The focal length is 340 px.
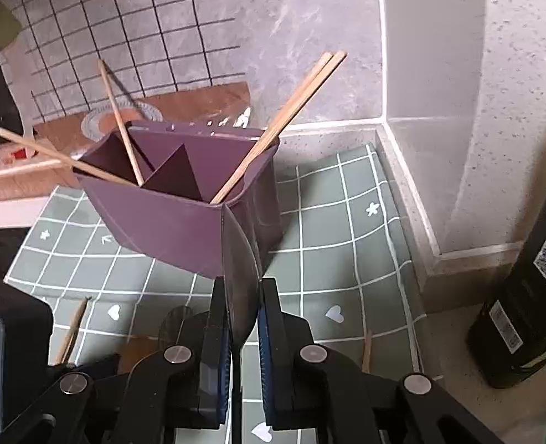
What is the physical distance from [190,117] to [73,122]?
0.164 meters

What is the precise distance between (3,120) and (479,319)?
60.2 centimetres

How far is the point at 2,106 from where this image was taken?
348 mm

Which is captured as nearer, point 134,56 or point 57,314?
point 57,314

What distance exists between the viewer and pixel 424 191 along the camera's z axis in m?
0.258

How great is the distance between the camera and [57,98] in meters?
0.347

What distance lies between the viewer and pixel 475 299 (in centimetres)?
24.0

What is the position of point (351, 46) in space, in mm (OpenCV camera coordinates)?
(83, -176, 308)

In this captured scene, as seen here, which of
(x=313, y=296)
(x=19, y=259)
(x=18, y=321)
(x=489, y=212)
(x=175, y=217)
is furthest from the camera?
(x=19, y=259)

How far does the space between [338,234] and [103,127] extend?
0.309 metres

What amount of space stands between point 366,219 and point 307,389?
253 mm

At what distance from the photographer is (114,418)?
63 mm

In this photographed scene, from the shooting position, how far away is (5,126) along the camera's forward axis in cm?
37.1

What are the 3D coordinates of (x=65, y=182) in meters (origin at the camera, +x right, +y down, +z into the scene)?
(-0.301, -0.054, 0.426)

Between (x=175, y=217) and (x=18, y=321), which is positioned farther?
(x=175, y=217)

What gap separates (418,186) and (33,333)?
0.945ft

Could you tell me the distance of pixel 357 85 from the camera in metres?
0.339

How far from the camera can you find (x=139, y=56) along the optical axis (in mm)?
317

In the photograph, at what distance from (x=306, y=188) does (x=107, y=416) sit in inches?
12.80

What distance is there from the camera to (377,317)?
252 millimetres

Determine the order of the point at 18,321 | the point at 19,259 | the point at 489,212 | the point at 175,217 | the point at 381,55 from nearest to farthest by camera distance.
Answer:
the point at 18,321
the point at 489,212
the point at 175,217
the point at 381,55
the point at 19,259

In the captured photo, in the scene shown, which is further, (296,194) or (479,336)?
(296,194)

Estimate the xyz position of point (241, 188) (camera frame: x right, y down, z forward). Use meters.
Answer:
(-0.022, -0.023, 0.233)
